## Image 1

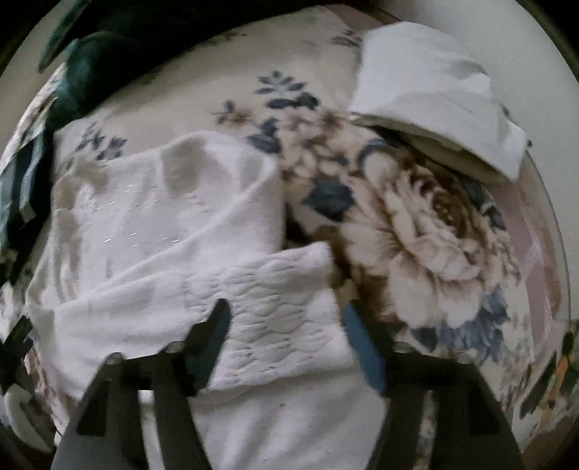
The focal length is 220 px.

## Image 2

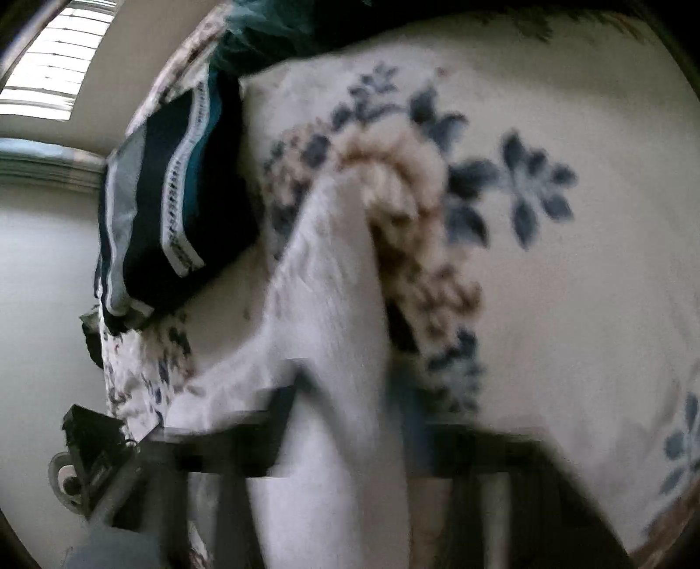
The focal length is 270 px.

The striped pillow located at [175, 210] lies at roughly 15.6cm from the camera.
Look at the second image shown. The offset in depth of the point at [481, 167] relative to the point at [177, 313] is -14.4cm.
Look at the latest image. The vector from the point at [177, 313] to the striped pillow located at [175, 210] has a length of 14.1cm.
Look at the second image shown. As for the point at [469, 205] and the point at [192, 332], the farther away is the point at [192, 332].
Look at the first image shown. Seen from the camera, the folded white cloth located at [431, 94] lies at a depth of 15.9cm.
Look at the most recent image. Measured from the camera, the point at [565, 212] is 8.8cm away.
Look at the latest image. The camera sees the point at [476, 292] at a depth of 11.0cm.
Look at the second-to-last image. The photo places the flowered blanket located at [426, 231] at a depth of 19.4cm.
